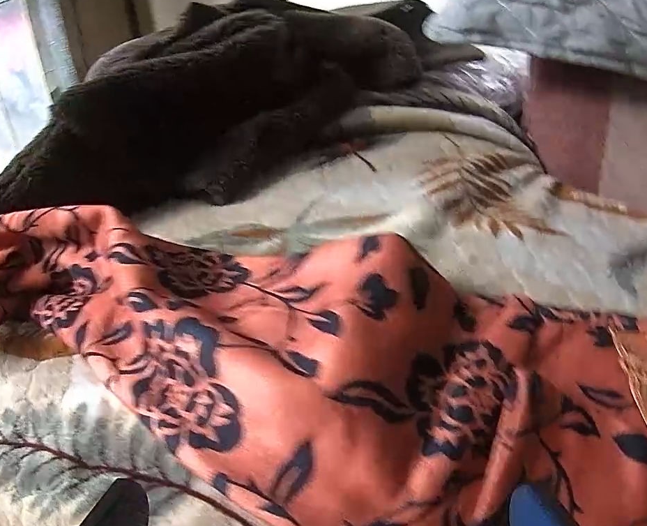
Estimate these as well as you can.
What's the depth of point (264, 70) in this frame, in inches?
Close to 15.7 inches.

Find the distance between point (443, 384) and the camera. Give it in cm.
That's 18.9 centimetres.

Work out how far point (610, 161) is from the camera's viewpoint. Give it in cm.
It's 40.7 centimetres away.

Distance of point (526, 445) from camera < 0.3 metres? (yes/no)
yes

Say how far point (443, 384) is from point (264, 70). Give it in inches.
Close to 13.7 inches.

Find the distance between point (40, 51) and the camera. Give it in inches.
About 26.6 inches from the camera.

